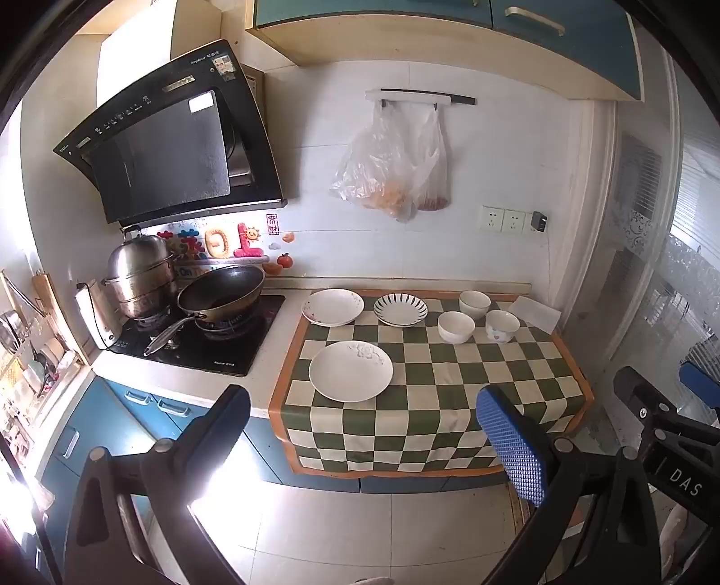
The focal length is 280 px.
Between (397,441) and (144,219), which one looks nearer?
(397,441)

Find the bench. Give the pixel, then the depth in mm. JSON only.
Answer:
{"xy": [279, 360], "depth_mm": 712}

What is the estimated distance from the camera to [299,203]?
2.799 ft

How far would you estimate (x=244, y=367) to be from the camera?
0.679 meters

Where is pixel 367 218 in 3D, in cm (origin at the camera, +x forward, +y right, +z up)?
(87.2, 2.3, 28.0)

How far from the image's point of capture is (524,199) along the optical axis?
77.4 cm

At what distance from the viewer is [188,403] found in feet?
1.981

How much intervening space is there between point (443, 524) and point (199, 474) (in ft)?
4.096

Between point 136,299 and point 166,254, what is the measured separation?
0.197 m

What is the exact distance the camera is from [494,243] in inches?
34.75

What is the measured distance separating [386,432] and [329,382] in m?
0.181

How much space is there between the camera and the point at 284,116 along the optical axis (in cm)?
68.1

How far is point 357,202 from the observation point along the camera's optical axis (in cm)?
73.4

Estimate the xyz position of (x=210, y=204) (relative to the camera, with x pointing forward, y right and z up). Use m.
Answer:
(0.726, -0.468, 0.313)

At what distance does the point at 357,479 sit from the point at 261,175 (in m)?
1.039

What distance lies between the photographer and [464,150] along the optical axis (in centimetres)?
71.1

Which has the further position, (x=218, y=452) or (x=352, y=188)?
(x=352, y=188)

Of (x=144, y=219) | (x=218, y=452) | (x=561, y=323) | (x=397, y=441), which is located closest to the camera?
(x=218, y=452)
